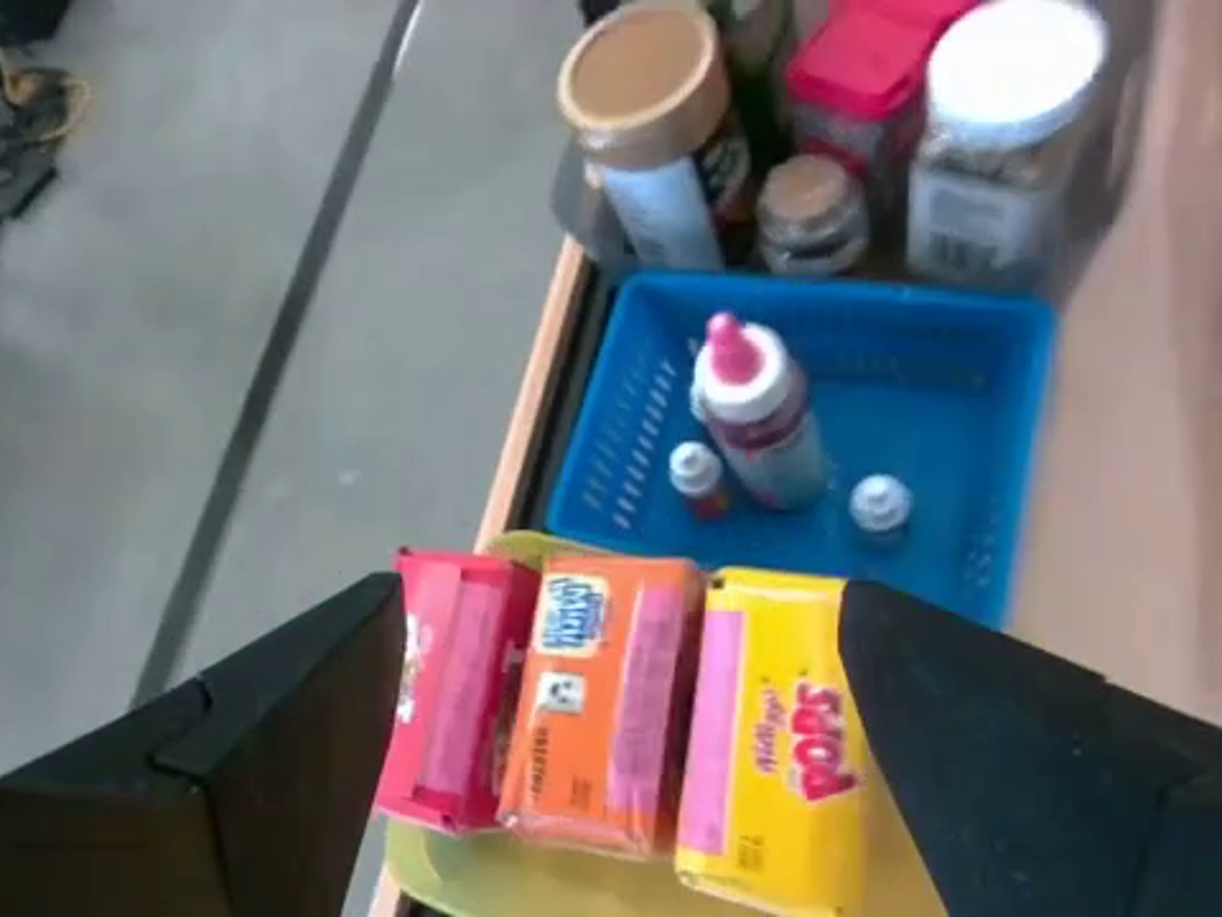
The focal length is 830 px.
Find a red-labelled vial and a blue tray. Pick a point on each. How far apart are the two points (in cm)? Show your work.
Red-labelled vial: at (691, 462), depth ≈ 30.4 cm
Blue tray: at (925, 357), depth ≈ 30.7 cm
Difference across the image ≈ 9.6 cm
Depth difference = 30.7 - 30.4 = 0.3 cm
Straight-line distance = √(difference across the image² + depth difference²) = √(9.6² + 0.3²) = 9.6 cm
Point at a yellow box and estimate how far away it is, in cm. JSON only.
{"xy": [777, 775], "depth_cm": 18.1}
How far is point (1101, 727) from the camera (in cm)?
6.6
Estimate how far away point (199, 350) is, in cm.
180.8
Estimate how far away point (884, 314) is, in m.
0.293
